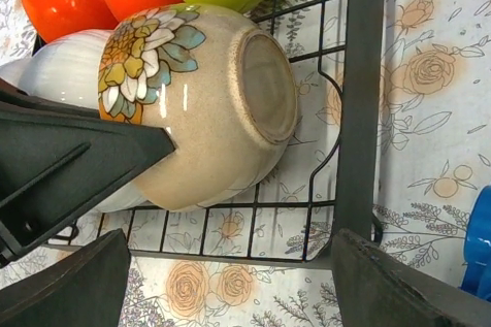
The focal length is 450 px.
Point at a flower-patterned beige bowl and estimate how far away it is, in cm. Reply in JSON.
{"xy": [195, 68], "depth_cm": 19.9}
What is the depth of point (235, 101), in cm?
20.1
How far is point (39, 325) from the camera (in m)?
0.082
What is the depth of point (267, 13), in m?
0.325
